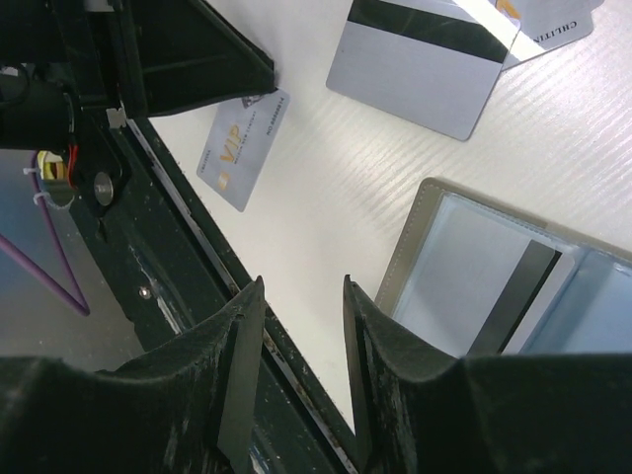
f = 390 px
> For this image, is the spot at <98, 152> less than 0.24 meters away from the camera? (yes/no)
No.
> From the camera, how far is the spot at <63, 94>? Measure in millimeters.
Roughly 342 millimeters.
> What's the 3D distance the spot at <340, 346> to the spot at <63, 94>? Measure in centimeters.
Roughly 32.7 centimeters.
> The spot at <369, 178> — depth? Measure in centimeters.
Roughly 21.3 centimeters.
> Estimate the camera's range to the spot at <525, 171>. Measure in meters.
Roughly 0.172 meters.
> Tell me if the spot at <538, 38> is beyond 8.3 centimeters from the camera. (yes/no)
Yes.
